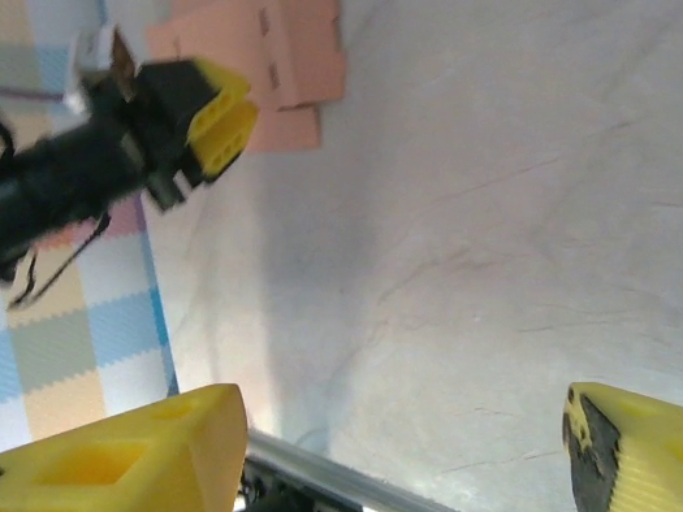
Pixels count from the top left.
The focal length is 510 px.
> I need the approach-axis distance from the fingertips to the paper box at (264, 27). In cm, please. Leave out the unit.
40.1
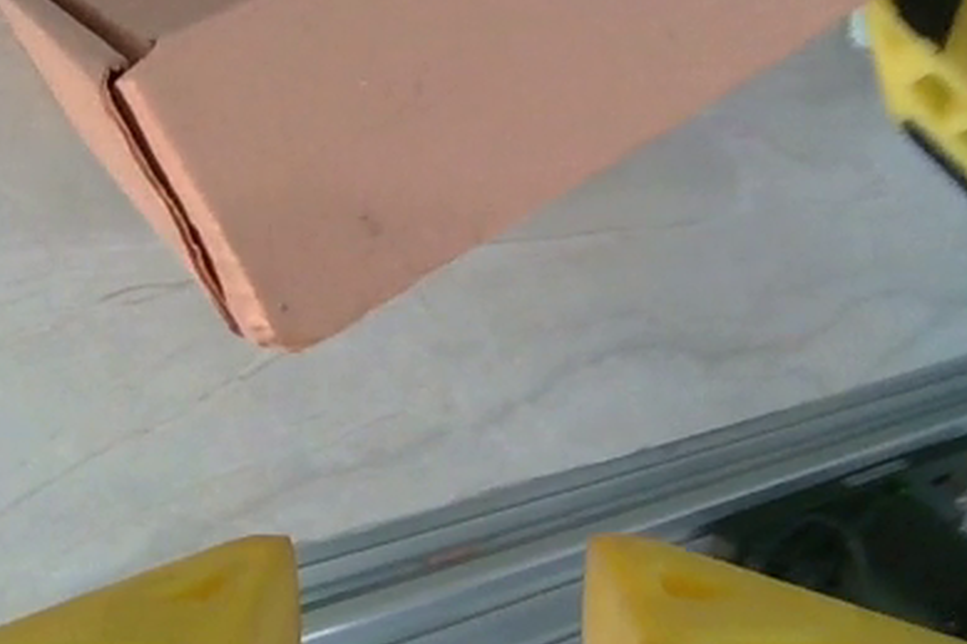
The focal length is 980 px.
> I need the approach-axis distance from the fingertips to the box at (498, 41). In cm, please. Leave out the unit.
5.5
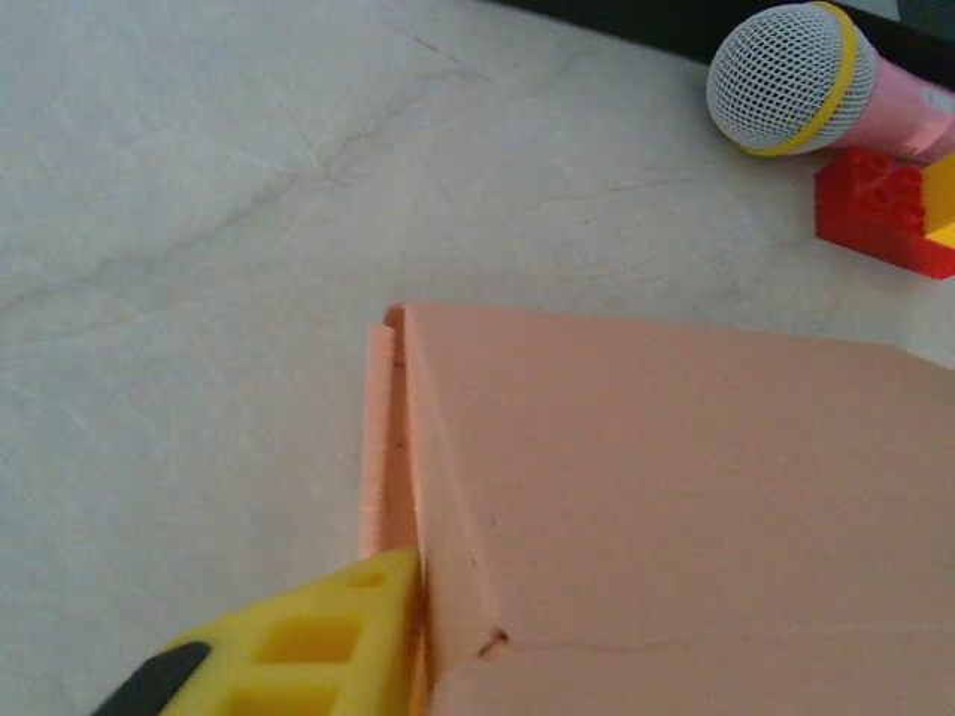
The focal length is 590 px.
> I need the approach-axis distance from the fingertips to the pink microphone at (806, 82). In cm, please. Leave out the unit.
15.1
